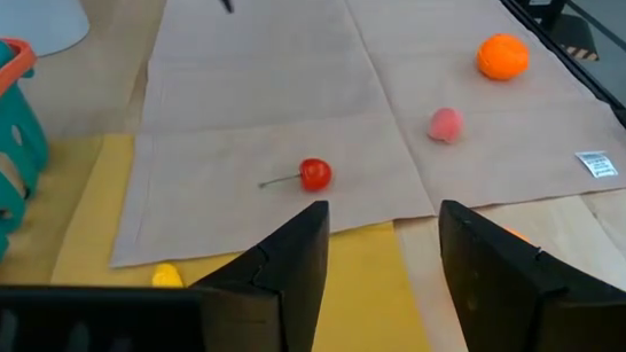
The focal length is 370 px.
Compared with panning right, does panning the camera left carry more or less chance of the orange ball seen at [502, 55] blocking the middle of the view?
Less.
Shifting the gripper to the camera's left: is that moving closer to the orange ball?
No.
